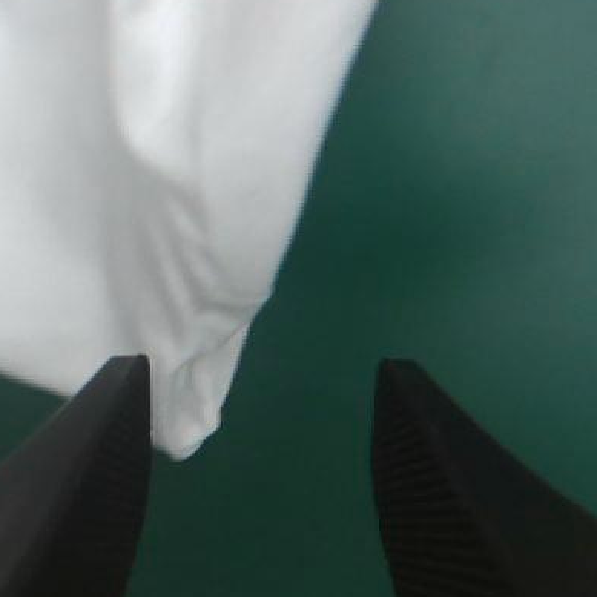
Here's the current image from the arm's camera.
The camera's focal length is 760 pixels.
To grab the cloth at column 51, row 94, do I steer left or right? Left
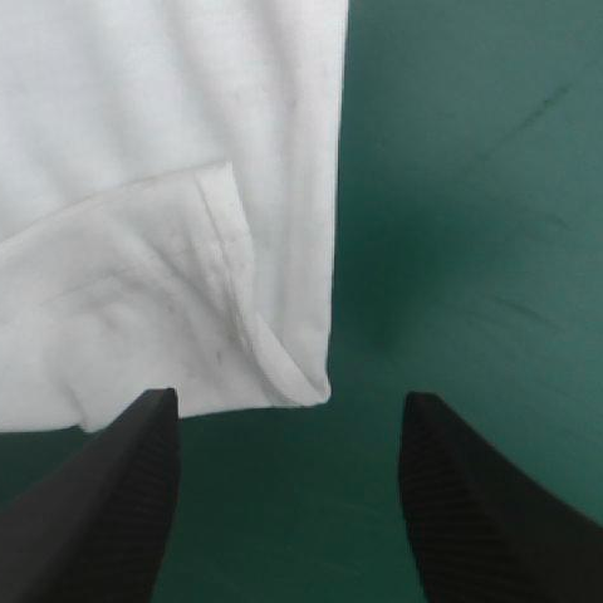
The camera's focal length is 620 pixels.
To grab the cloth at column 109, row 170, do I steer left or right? Left
